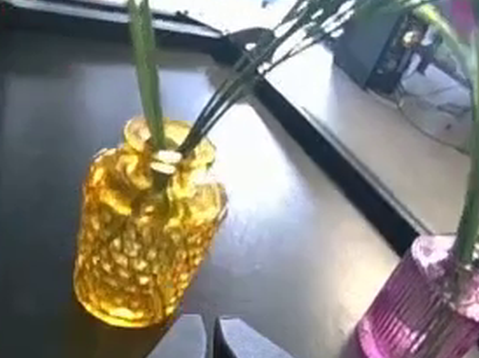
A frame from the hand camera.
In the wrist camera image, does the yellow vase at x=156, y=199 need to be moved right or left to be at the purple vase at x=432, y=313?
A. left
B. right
B
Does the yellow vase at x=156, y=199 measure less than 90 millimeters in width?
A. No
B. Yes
B
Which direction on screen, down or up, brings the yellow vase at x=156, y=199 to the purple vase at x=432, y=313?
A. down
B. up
A
